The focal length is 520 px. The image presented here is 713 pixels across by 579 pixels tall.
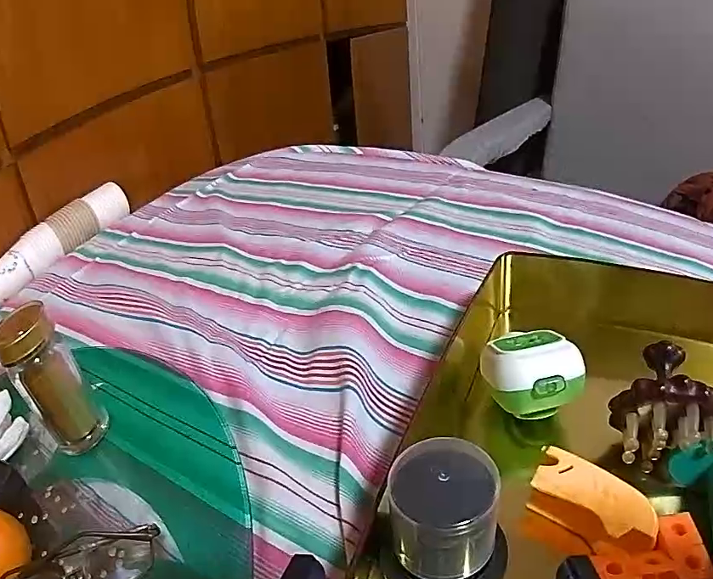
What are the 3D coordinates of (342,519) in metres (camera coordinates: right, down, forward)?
(-0.009, 0.111, 0.239)

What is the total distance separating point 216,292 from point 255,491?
9.39 inches

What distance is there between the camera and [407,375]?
33.5 cm

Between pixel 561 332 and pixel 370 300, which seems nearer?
pixel 561 332

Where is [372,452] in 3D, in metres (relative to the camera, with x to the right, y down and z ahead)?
(0.008, 0.088, 0.274)

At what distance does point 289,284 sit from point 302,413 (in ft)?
0.526

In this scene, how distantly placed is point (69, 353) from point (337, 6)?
1.084m

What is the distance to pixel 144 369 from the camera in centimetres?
37.9

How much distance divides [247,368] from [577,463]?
22.3 cm

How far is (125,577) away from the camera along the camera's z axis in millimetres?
228

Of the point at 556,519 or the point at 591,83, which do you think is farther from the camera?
the point at 591,83

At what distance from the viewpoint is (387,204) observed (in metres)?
0.580

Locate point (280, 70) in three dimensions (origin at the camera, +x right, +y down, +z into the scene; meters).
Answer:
(-0.171, -0.470, 1.035)

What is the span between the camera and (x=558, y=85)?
0.999 metres

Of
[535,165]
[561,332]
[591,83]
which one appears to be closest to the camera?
[561,332]

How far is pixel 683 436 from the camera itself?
0.681 feet

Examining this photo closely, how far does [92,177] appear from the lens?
2.405 feet

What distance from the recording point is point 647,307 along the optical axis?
1.078 ft

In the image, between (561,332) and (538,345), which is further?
(561,332)

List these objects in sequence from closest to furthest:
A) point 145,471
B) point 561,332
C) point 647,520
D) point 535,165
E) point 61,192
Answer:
1. point 647,520
2. point 145,471
3. point 561,332
4. point 61,192
5. point 535,165

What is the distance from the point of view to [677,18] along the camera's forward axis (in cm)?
80.9

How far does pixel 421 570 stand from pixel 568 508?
0.252 feet

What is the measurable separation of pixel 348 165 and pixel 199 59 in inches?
15.73
